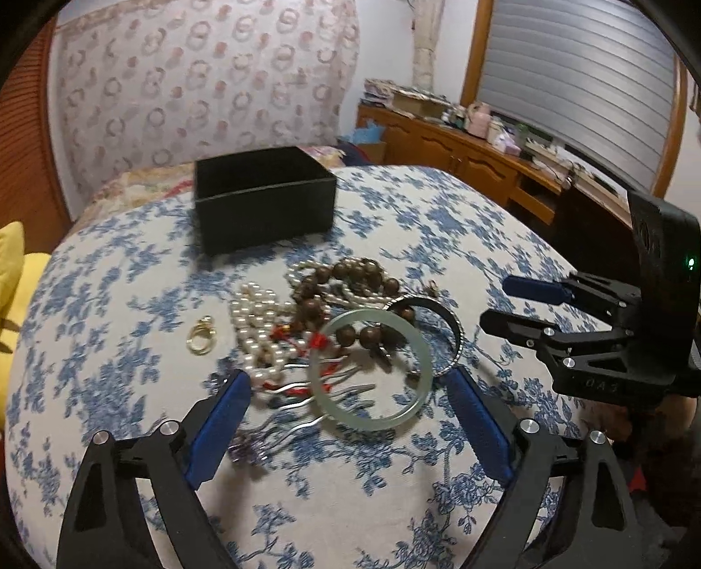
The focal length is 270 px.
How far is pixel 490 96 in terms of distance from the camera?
140.8 cm

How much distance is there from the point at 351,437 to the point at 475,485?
3.12 inches

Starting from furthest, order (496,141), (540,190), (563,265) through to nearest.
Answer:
(496,141), (540,190), (563,265)

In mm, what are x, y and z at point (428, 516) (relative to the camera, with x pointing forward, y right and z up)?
(98, 41, -118)

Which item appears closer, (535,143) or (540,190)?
(540,190)

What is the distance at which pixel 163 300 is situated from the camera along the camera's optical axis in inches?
7.08

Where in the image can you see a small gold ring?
(202, 339)

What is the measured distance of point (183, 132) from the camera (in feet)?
4.804

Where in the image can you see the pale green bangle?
(372, 372)

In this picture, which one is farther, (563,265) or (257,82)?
(257,82)

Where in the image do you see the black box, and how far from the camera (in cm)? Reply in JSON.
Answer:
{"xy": [266, 208], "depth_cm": 21.9}

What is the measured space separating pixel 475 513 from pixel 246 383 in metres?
0.141

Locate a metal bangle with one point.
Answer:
(448, 333)

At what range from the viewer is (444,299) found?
0.219m

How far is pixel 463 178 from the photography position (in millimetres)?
1363

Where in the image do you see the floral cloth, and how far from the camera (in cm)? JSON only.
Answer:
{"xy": [395, 483], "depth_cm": 11.2}

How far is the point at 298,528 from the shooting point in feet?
0.292

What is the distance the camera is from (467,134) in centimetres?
142.4

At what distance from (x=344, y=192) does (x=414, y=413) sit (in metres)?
0.286

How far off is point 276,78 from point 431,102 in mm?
1123

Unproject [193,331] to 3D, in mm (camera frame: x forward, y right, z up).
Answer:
(163, -108, -31)

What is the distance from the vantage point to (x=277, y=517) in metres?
0.092
